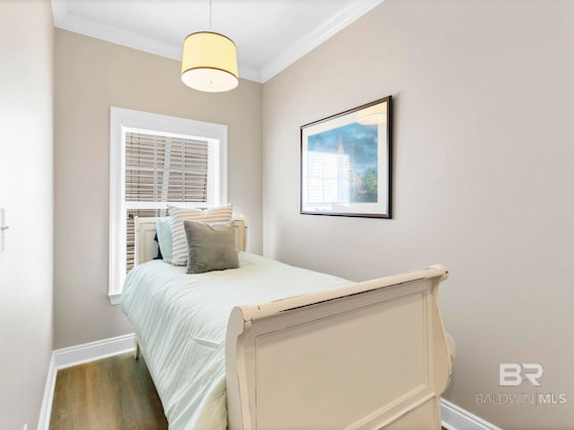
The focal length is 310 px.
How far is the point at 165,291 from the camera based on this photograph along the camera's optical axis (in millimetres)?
1728

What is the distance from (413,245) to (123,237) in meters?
2.33

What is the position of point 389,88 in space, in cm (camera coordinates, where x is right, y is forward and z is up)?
(68, 210, 85)

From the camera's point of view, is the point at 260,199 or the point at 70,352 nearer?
the point at 70,352

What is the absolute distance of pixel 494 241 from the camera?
63.4 inches

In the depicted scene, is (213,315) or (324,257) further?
(324,257)

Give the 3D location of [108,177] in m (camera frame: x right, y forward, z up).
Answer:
(-1.51, 2.57, 0.32)

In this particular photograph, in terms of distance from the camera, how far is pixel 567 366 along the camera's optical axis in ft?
4.60

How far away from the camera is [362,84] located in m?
2.28

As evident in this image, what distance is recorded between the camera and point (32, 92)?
1.34m

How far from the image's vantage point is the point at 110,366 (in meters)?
2.37

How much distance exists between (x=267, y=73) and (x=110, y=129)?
5.47 ft

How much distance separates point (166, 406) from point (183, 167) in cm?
229

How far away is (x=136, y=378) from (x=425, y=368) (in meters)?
1.97

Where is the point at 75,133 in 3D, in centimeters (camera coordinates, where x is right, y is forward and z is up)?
(-169, 241, 65)

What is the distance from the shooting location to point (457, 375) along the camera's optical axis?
1773 millimetres

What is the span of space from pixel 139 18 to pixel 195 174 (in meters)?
1.36

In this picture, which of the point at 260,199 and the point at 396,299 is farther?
the point at 260,199

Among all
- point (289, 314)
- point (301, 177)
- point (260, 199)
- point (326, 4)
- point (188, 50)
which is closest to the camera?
point (289, 314)

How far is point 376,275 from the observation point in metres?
2.18

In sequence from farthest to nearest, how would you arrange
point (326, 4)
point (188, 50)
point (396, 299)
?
point (326, 4) > point (188, 50) > point (396, 299)

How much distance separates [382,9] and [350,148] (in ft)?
3.10

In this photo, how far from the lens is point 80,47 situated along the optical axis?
2.43 metres
